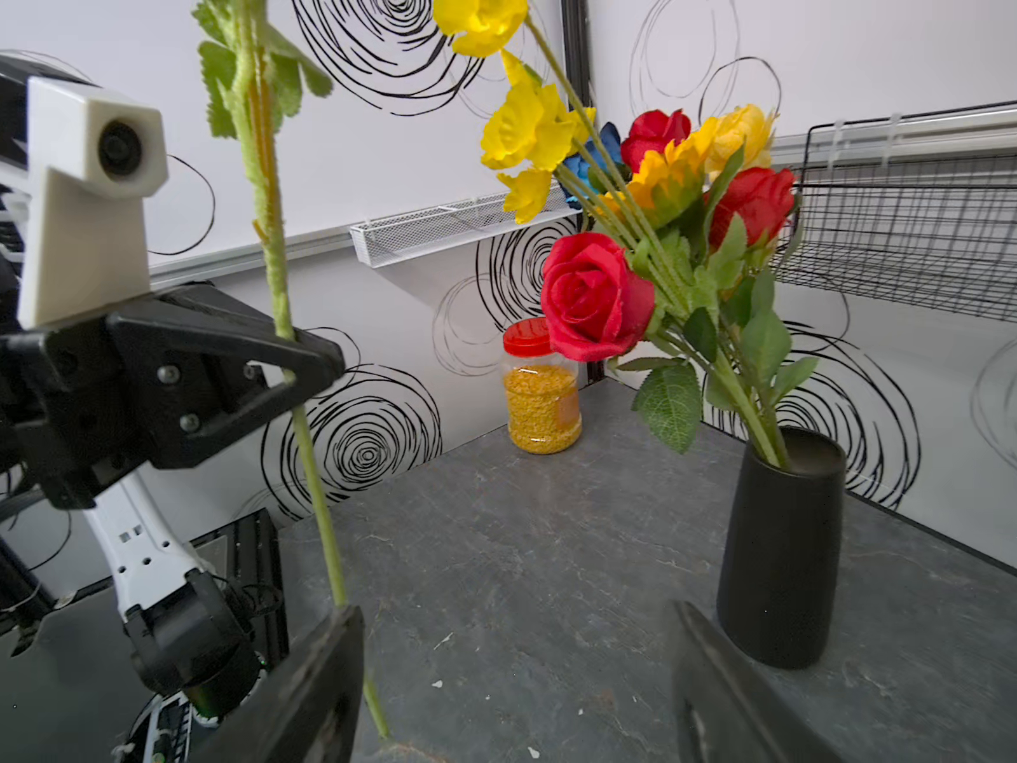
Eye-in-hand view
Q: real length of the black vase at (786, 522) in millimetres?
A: About 208 mm.
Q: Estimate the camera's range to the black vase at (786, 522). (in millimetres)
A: About 342 mm.
